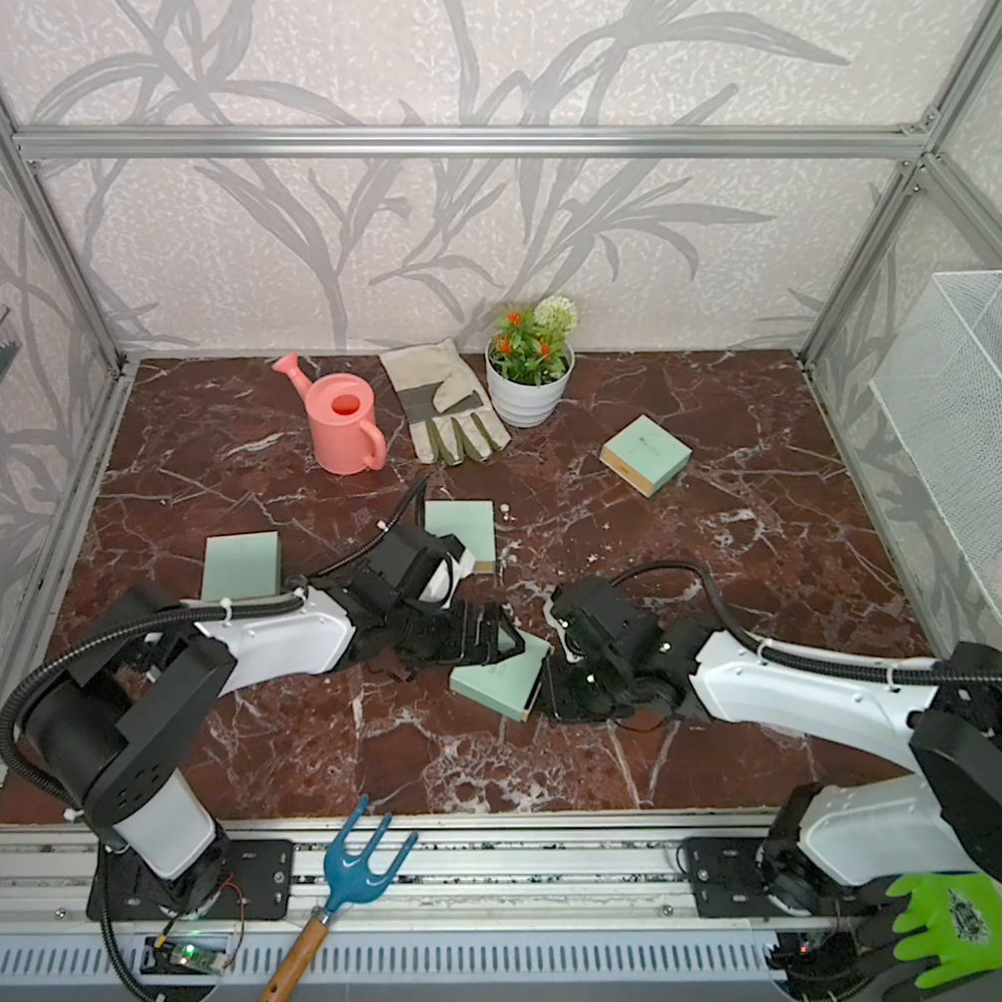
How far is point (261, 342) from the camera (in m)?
1.260
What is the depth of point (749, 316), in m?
1.230
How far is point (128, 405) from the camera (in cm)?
117.3
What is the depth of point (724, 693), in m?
0.586
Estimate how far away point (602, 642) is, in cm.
69.7
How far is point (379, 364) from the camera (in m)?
1.225
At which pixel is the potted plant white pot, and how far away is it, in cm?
(530, 356), 102.4 cm
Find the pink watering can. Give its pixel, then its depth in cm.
(346, 439), 102.3 cm
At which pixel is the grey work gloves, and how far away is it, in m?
(451, 422), 1.130 m
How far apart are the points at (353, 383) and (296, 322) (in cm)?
24.6
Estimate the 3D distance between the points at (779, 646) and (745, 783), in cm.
34.7
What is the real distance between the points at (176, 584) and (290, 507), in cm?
18.3
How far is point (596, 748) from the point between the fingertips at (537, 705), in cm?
7.9
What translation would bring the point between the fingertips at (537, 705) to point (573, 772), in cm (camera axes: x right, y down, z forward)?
3.5, 6.3, -3.5
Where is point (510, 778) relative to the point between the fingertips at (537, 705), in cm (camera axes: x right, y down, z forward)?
-3.6, 6.7, -4.1
